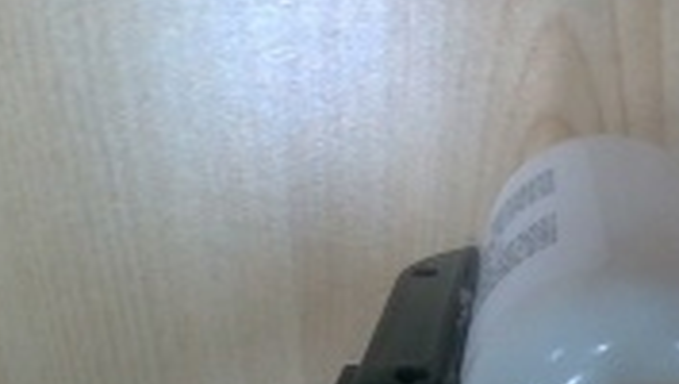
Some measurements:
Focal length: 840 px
As seen in the photo, which lies farther from the camera: the point at (500, 44) or the point at (47, 94)?

The point at (47, 94).

What is the distance between the camera and the point at (32, 224)?

Approx. 0.167 meters.

Tell me the distance between the camera and the point at (86, 44).

Approx. 0.153 meters.

Does the point at (24, 224) lie beyond 0.073 meters of the camera? True or false?

True.

